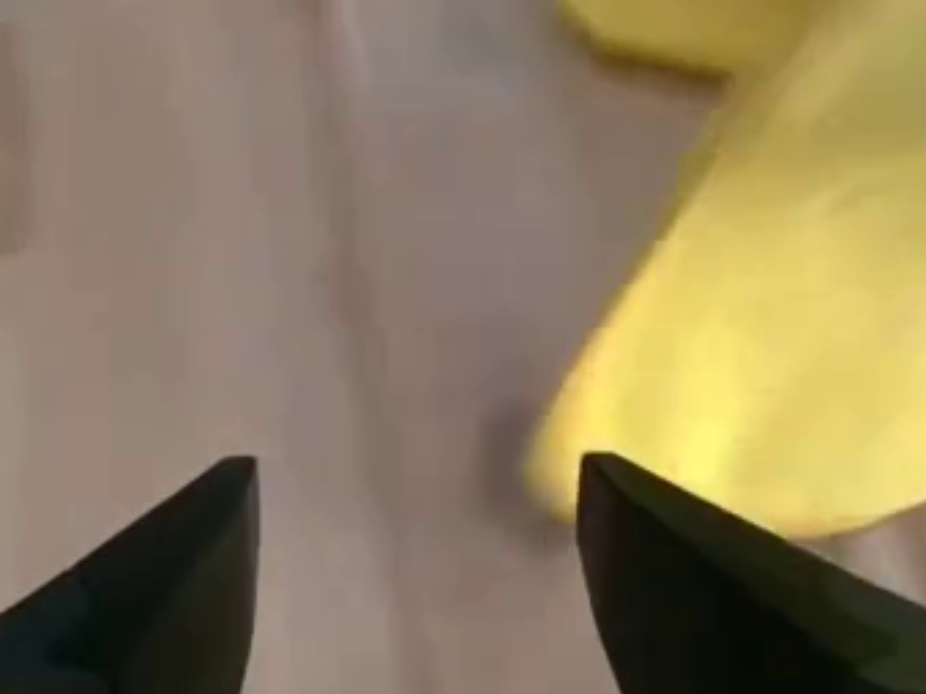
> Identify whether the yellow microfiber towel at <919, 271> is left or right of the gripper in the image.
Right, no doubt.
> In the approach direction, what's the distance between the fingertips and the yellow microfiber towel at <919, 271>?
Around 2.0 inches forward.
